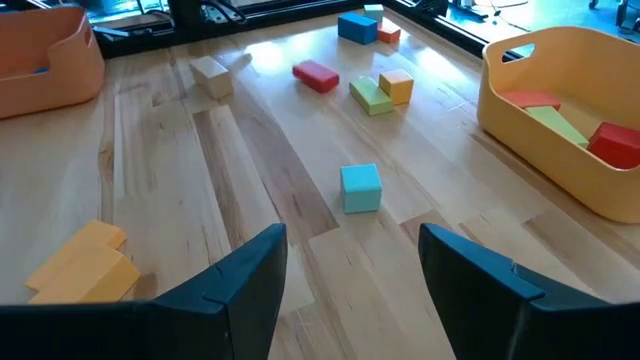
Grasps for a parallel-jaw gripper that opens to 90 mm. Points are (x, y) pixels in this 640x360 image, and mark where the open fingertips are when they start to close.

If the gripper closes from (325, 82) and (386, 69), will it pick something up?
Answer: No

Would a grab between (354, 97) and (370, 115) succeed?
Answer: No

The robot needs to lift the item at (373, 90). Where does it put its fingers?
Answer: [[368, 75], [410, 108]]

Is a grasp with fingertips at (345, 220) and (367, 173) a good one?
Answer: Yes

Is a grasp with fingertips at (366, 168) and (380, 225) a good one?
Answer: Yes

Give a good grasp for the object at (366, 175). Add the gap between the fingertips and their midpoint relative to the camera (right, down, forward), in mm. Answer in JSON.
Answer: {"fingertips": [[329, 199], [388, 192]], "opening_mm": 52, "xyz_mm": [28, 13, 281]}

